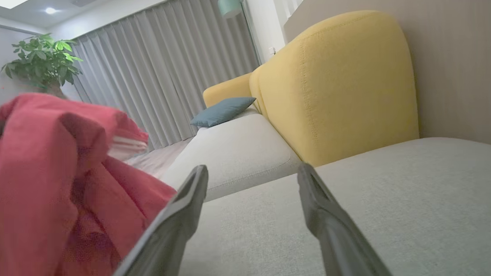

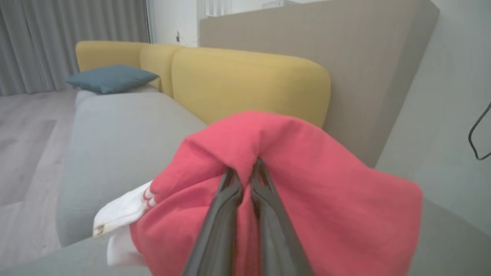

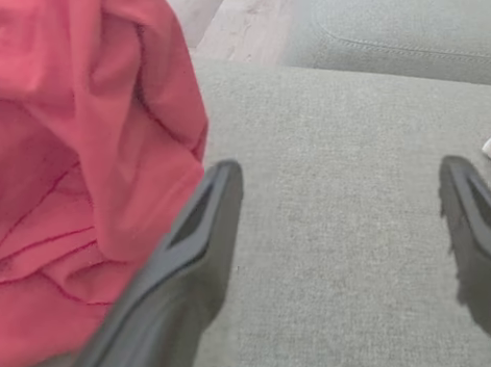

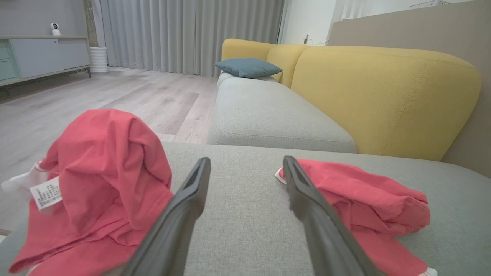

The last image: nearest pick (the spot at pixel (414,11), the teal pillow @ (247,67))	The spot at pixel (414,11)
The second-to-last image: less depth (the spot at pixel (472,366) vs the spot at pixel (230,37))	The spot at pixel (472,366)
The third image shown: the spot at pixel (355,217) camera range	0.3 m
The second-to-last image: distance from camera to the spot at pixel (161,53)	0.2 m
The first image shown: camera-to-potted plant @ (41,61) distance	2.7 m
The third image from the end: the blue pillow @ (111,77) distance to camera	1.3 m
